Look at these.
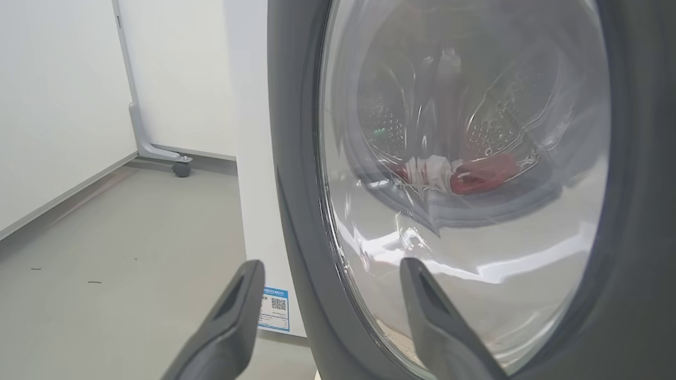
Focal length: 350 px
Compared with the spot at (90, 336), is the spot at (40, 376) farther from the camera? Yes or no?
no

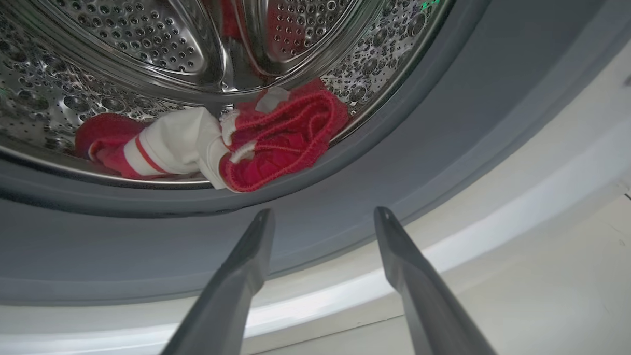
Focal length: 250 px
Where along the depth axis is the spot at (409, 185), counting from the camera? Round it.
12 centimetres

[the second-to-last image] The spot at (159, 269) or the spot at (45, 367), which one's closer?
the spot at (45, 367)

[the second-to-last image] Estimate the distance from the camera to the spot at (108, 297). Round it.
51 centimetres

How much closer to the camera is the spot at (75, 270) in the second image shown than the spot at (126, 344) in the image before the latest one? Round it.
36 centimetres

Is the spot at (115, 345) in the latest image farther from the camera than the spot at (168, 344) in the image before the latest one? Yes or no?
no

